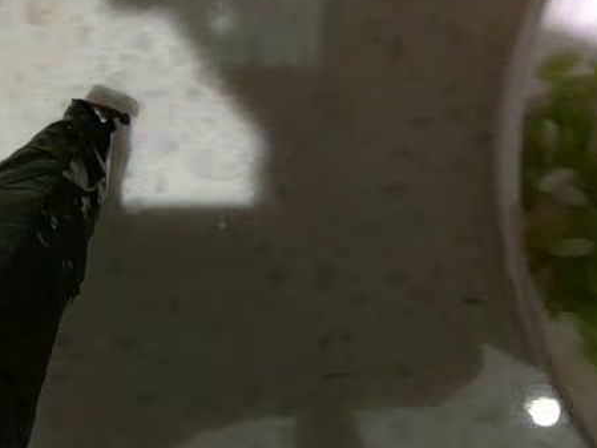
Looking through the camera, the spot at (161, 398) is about 15.0cm away.
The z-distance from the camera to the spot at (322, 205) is 14.9cm.
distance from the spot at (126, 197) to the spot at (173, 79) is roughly 2.1cm
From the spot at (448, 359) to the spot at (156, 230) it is 5.6cm.
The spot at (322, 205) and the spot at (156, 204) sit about 2.8cm from each other.
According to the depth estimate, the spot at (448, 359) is 15.4cm from the camera.
